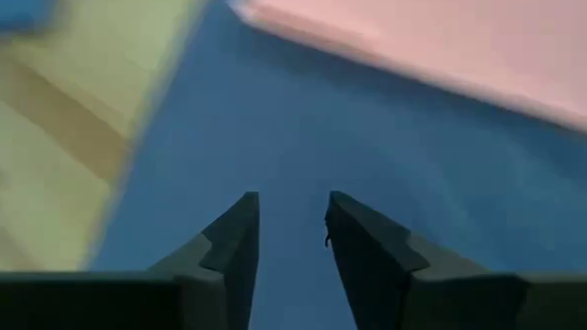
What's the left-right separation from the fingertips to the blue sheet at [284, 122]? Left by 4 mm
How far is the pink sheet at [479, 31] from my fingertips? 92 mm
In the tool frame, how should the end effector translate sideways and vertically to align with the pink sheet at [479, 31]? Right by 67 mm and up by 56 mm
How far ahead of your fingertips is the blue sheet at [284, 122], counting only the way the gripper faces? 44 mm
